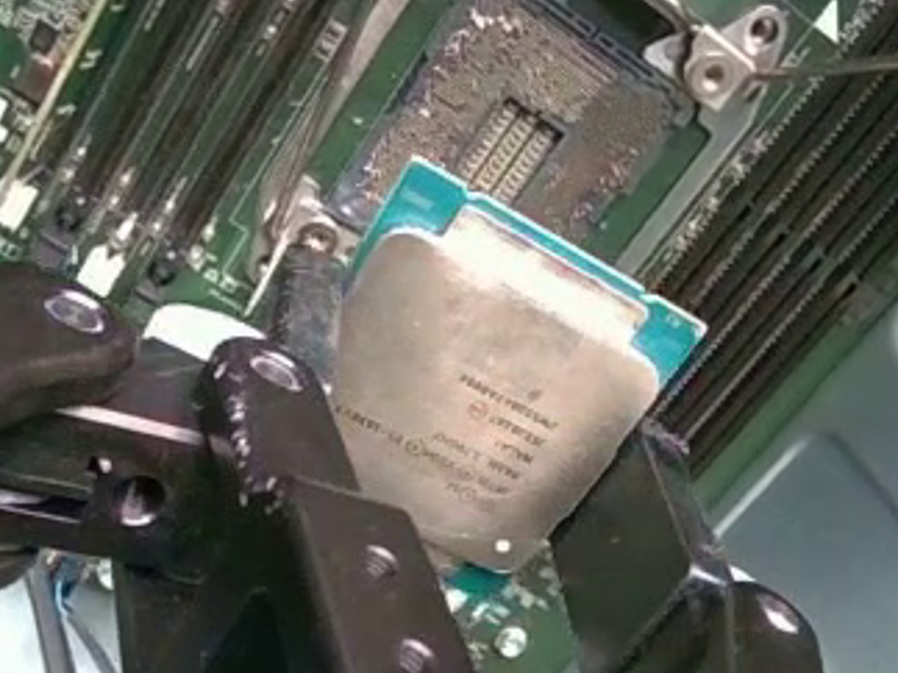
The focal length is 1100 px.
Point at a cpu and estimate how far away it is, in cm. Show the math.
Position in the image: (507, 410)
Opposite edges: (342, 301), (609, 461)
Span in the image = √((609 - 342)² + (461 - 301)²) = 311 px
True span ≈ 4.2 cm
Depth = focal length × true span / span in the image = 1100 × 4.2 / 311 = 14.9 cm
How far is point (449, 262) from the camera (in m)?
0.13
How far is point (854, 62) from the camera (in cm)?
21.6
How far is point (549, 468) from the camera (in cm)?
14.8
